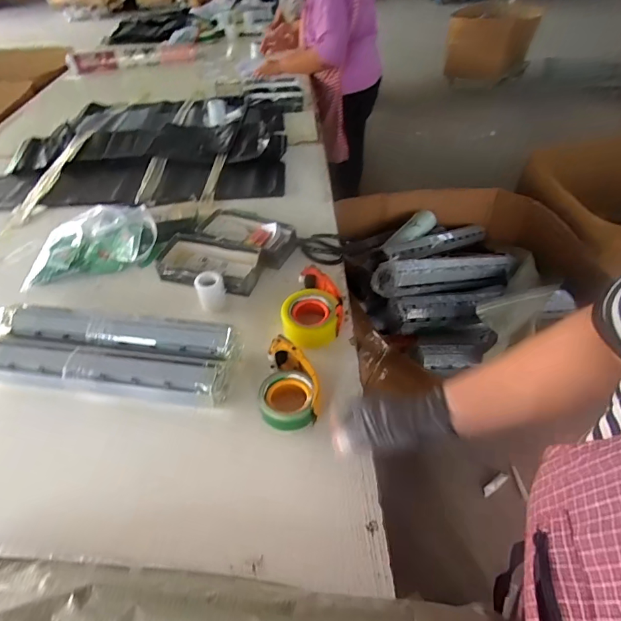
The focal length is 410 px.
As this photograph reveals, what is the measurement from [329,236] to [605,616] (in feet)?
2.80

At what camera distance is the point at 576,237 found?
1403 mm

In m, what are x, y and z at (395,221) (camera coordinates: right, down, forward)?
(0.370, -0.388, 1.803)

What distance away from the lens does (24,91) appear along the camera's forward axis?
2.17 meters

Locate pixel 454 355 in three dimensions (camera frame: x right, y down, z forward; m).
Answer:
(0.379, 0.118, 1.088)

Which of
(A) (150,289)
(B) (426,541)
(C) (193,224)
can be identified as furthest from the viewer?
(B) (426,541)

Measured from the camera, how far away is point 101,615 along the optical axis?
0.42m

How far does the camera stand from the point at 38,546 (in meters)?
0.57

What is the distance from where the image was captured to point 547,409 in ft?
1.46

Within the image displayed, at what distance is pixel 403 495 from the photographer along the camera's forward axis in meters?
1.46

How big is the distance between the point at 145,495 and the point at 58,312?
1.229 ft

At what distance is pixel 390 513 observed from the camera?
1.42 metres

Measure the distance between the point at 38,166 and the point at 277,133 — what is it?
0.80 metres

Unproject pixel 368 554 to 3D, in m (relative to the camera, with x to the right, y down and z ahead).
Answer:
(0.074, 0.310, 0.522)

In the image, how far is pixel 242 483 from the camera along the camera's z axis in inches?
23.50

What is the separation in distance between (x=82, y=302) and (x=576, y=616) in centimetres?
93.4

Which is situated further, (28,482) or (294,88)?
(294,88)

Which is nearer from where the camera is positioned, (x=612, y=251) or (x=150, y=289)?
(x=150, y=289)

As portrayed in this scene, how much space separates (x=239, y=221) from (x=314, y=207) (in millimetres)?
208

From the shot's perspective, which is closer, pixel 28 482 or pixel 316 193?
pixel 28 482

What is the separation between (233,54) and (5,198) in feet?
5.93

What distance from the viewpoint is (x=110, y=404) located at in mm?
679

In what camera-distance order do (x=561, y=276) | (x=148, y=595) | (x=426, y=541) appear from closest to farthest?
(x=148, y=595), (x=426, y=541), (x=561, y=276)
